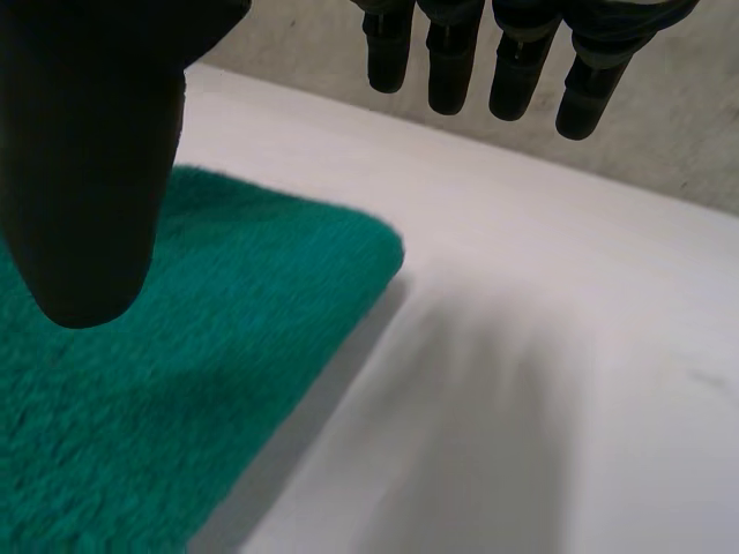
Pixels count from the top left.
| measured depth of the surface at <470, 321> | 256 mm |
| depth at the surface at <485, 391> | 212 mm |
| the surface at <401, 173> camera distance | 455 mm |
